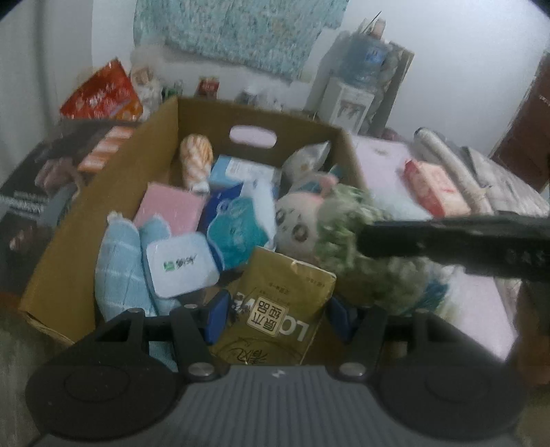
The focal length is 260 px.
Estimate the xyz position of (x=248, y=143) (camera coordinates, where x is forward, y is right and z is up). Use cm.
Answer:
(41.8, -5.3, 15.5)

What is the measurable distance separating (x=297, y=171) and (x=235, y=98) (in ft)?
5.184

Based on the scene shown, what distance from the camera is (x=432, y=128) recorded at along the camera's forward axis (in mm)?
1858

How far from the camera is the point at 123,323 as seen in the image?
3.15 inches

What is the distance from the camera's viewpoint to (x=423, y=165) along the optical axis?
1.729 feet

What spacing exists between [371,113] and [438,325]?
1.941 metres

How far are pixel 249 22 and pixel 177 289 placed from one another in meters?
1.697

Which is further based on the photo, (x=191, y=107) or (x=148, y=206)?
(x=191, y=107)

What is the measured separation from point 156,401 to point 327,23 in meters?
1.884

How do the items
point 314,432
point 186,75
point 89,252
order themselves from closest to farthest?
point 314,432, point 89,252, point 186,75

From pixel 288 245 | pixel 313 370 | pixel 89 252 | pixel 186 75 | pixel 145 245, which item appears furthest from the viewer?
pixel 186 75

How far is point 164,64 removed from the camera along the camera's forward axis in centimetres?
132.1

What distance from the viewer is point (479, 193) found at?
0.473 metres

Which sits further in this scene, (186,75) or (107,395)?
(186,75)

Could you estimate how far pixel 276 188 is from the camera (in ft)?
1.264

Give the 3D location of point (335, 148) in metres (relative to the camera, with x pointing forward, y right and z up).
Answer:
(0.380, 0.087, 0.134)

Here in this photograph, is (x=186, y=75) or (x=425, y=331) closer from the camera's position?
(x=425, y=331)

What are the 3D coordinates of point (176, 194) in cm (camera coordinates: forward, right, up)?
(31.5, -13.5, 5.2)

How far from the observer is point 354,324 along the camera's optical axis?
0.306 feet

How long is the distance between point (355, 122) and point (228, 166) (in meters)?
1.574

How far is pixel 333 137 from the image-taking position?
1.275ft

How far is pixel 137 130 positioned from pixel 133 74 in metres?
1.532

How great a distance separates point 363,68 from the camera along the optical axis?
1.335 meters
